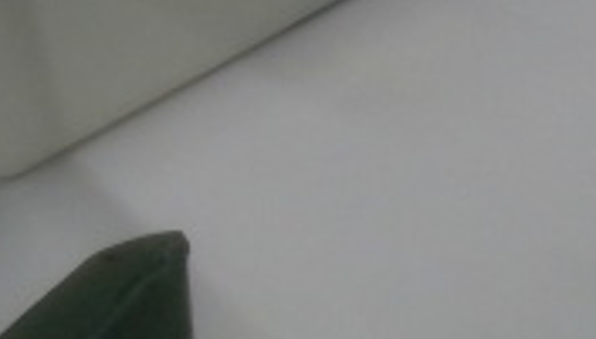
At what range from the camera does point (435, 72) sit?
368mm

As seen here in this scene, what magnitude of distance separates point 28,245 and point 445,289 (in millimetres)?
195

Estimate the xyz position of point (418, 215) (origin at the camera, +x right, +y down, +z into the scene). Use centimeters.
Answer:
(4.9, 1.9, 29.3)

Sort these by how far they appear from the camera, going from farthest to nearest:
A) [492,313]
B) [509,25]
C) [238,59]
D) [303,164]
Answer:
[238,59] → [509,25] → [303,164] → [492,313]

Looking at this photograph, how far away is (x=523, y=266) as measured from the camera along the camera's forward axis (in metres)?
0.257

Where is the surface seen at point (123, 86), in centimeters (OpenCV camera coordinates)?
(-8.8, -4.2, 39.9)

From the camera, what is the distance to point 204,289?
296mm

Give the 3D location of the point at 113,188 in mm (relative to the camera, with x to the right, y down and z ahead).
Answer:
(-86, 10, 365)

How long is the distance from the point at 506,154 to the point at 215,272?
0.427 ft

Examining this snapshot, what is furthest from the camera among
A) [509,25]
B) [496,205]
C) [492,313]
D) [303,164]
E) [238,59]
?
[238,59]

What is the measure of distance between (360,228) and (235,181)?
0.240 ft

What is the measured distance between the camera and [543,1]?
39.3 cm

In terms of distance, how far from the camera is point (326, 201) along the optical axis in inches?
12.40

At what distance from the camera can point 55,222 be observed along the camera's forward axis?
1.171 feet

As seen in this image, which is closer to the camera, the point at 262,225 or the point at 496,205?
the point at 496,205

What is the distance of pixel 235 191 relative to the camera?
0.337 metres

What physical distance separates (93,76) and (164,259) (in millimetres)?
312

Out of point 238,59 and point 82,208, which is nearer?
point 82,208

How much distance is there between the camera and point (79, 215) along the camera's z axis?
1.169 ft

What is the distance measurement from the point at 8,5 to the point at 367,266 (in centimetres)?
20.4

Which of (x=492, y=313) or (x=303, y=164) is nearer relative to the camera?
(x=492, y=313)

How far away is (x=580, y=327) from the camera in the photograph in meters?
0.229

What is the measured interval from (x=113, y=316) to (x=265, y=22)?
0.362 metres
